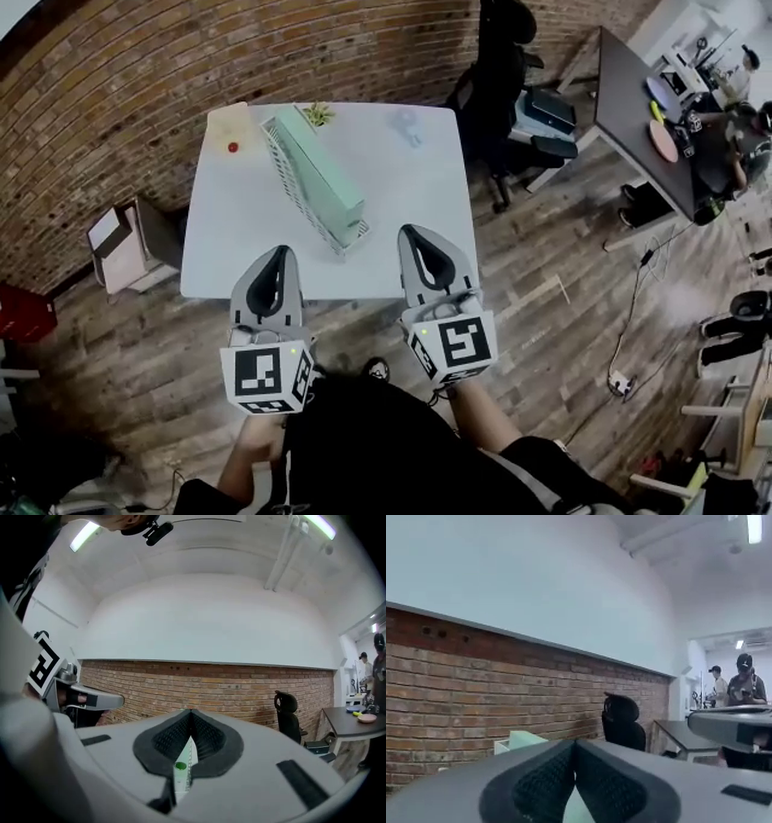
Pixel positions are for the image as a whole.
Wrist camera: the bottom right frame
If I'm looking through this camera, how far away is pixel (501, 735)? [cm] 80.4 cm
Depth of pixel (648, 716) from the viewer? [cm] 210.9 cm
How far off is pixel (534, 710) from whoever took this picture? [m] 0.955 m
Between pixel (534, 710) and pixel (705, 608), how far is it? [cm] 320.8 cm
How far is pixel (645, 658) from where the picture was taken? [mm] 1749 mm
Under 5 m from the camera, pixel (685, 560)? yes
